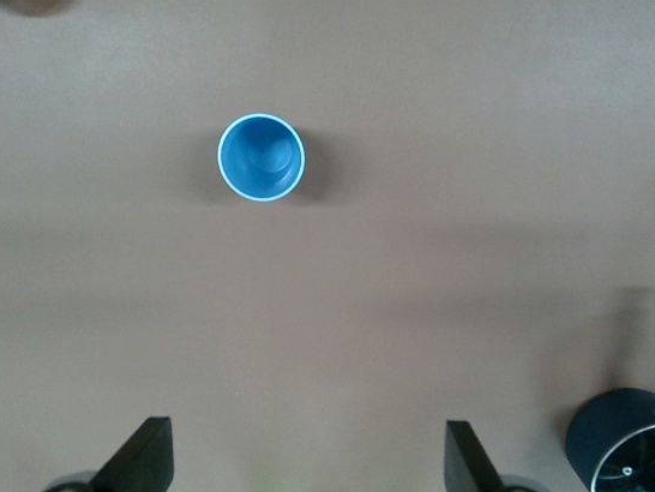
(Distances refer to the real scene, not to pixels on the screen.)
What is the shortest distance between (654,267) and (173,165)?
0.60 metres

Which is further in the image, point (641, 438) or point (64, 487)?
point (641, 438)

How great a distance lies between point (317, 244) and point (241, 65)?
0.21m

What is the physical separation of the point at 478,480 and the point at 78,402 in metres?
0.65

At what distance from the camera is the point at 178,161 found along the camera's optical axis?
1.757ft

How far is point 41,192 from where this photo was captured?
1.788 ft

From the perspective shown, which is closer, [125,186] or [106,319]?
[125,186]

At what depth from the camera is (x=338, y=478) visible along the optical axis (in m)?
0.65

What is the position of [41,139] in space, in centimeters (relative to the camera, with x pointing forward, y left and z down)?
(52.9, 31.9, -11.8)

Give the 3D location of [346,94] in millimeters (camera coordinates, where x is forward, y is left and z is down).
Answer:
(516, -21, -167)

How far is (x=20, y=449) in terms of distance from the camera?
63.8 centimetres

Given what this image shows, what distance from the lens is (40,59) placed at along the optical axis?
507 millimetres

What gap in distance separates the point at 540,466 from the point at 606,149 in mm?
450

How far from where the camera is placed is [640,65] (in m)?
0.51

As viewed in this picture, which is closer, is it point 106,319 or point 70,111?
point 70,111

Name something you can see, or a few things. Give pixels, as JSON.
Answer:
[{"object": "glass lid", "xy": [643, 453]}]

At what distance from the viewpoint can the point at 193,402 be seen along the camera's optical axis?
0.62 metres

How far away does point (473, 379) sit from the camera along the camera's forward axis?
0.61 m
